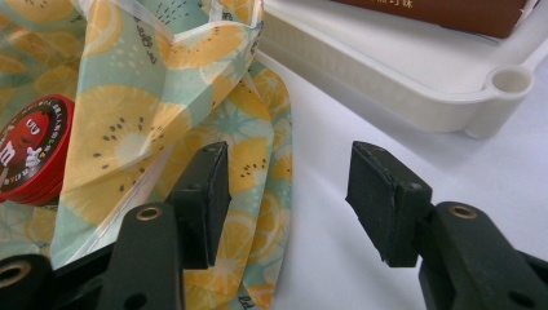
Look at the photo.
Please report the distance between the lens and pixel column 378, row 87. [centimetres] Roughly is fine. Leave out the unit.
15
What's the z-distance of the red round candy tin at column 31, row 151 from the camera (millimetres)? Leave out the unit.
147
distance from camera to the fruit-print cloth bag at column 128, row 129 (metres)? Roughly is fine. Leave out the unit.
0.09
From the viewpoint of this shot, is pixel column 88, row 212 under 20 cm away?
Yes.
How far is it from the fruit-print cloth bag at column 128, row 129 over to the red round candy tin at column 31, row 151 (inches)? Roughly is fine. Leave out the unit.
4
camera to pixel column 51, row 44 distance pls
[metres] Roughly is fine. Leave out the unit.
0.22
